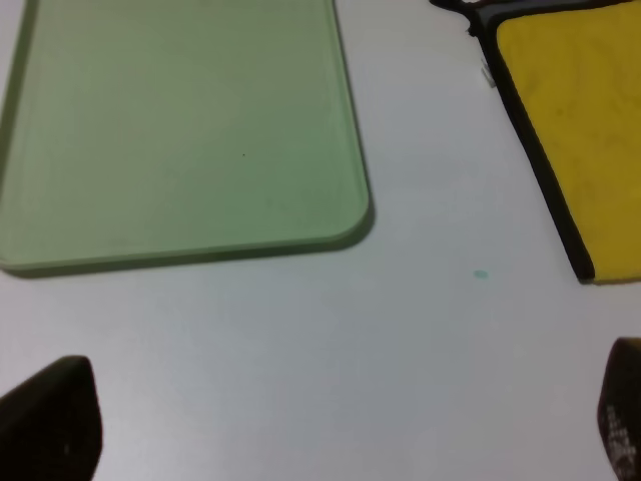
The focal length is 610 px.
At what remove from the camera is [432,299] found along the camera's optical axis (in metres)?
0.385

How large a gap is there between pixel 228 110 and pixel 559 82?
9.99 inches

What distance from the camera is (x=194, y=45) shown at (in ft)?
1.657

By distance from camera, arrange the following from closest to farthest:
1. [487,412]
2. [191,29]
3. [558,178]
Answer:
[487,412] < [558,178] < [191,29]

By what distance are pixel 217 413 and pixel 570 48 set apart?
38.4 centimetres

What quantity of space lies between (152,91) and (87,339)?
205 mm

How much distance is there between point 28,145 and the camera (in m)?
0.451

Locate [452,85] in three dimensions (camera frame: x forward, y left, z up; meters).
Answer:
(0.482, -0.105, 0.119)

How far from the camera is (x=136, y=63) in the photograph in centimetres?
49.4

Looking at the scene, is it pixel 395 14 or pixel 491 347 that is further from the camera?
pixel 395 14

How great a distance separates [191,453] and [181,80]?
0.938 feet

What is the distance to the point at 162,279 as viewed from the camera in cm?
39.3

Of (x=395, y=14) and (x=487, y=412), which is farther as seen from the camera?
(x=395, y=14)

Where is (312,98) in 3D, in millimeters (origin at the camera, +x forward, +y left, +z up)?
(473, 5, 107)

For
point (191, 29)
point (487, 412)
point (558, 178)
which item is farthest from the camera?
point (191, 29)

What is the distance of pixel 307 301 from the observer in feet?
1.262

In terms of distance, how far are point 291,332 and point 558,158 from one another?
22.7 cm

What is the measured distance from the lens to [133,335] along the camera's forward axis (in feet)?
1.225

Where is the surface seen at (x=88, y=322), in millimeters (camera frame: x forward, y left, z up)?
(378, 142, -53)

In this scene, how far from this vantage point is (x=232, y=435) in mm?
342

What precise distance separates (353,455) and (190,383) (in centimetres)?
10.2

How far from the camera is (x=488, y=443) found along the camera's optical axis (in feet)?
1.113

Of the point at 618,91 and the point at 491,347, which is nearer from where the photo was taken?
the point at 491,347
